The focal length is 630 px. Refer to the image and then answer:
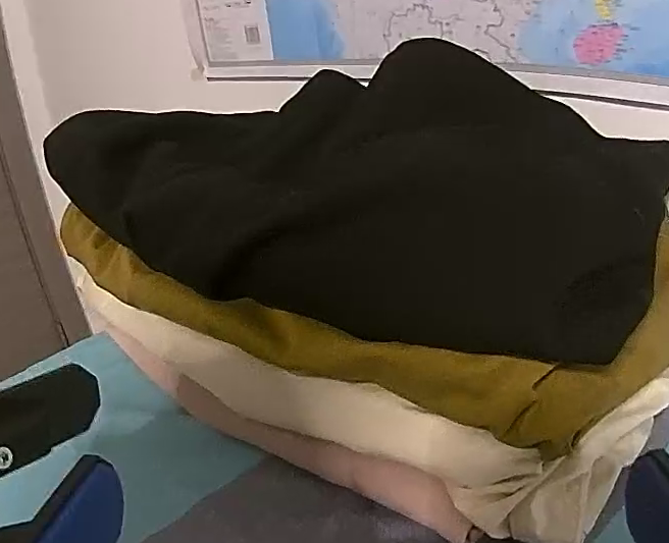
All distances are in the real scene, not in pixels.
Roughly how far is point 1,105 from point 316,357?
127.9cm

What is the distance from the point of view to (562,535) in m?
0.236

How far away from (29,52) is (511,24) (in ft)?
3.870

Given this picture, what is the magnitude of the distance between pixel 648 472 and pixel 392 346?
155mm

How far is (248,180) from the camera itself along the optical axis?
321 millimetres

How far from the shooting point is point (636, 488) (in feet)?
0.327

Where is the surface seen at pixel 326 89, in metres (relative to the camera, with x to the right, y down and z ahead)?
(-0.007, -0.136, 0.454)

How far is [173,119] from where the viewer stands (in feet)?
1.568

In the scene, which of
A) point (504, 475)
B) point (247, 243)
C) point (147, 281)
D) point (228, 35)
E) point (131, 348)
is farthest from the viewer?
point (228, 35)

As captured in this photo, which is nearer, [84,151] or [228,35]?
[84,151]

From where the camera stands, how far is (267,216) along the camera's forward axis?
27.6cm

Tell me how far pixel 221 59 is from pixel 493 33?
374 mm

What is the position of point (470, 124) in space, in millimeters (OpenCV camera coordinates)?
(69, -75, 309)

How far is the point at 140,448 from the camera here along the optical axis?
35.0cm

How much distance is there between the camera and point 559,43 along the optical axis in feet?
1.290

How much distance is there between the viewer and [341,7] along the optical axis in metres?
0.531

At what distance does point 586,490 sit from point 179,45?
2.358 feet

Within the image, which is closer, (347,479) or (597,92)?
(347,479)

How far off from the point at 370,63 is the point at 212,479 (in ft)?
1.238

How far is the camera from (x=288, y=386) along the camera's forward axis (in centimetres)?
29.0

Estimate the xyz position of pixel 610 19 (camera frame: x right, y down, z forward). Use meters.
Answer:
(0.178, -0.166, 0.357)

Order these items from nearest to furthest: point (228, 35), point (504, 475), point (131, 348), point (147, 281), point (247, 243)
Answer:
point (504, 475), point (247, 243), point (147, 281), point (131, 348), point (228, 35)

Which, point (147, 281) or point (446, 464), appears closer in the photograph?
point (446, 464)
